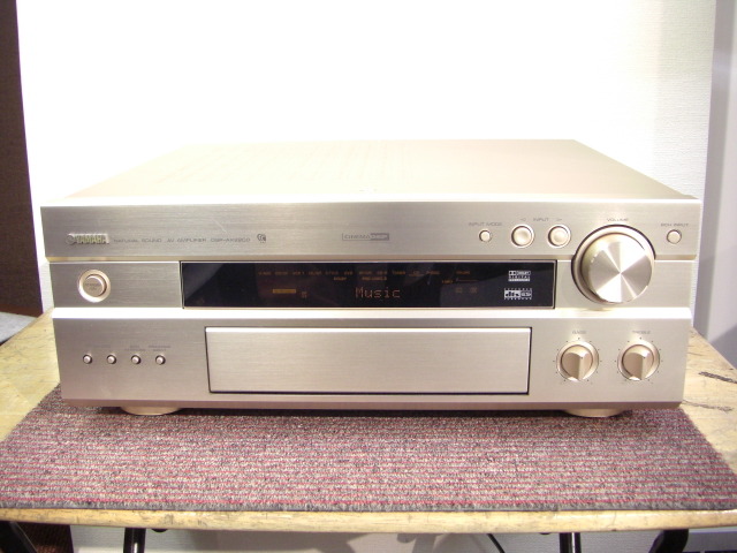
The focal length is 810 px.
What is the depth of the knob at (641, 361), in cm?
54.7
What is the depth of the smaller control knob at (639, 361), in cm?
54.7
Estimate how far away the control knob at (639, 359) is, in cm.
54.7
